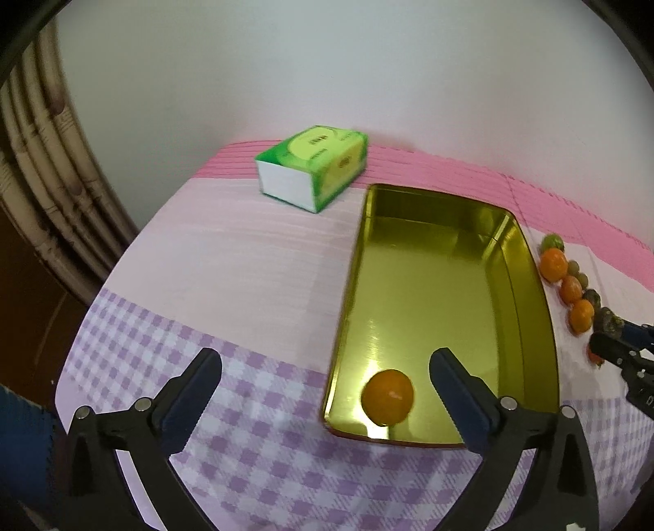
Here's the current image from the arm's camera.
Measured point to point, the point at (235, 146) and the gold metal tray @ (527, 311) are 548 mm apart.
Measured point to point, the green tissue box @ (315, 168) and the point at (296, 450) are 261 mm apart.
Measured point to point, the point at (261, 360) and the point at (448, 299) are 173 mm apart.
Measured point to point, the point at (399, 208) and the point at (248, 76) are 373 mm apart.
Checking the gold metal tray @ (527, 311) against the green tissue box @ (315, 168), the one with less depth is the gold metal tray.
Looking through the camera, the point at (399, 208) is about 262 mm away.
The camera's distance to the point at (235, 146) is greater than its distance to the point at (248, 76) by 109 mm.
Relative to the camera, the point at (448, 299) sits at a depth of 214 mm.
